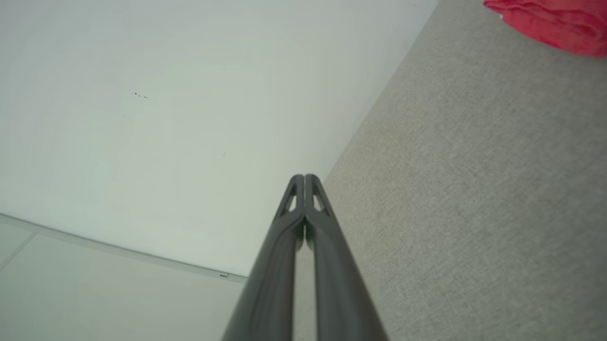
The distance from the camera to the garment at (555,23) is 0.135 m.
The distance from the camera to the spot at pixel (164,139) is 0.697 m.
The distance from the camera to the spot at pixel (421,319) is 0.173 m.
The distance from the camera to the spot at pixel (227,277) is 1.125 m.
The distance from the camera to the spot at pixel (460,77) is 0.221 m.
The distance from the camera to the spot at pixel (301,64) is 0.564 m.
